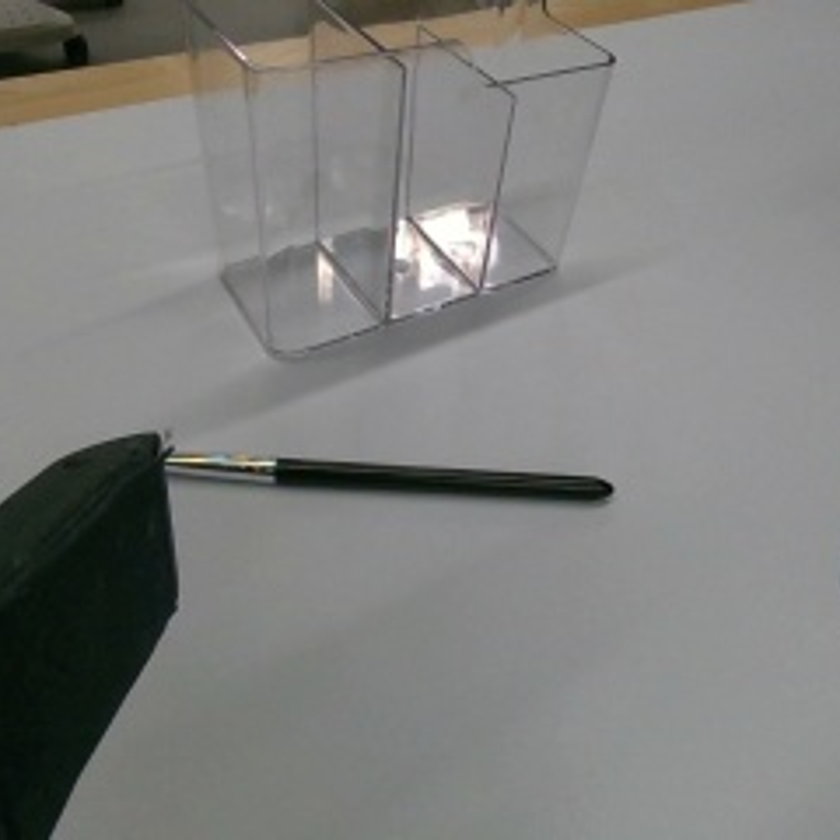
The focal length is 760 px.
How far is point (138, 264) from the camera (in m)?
0.291
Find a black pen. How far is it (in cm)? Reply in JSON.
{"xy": [204, 463], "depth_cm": 22.7}
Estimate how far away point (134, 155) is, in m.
0.342
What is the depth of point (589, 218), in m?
0.341
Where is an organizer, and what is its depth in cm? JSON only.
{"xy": [397, 131], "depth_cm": 22.0}
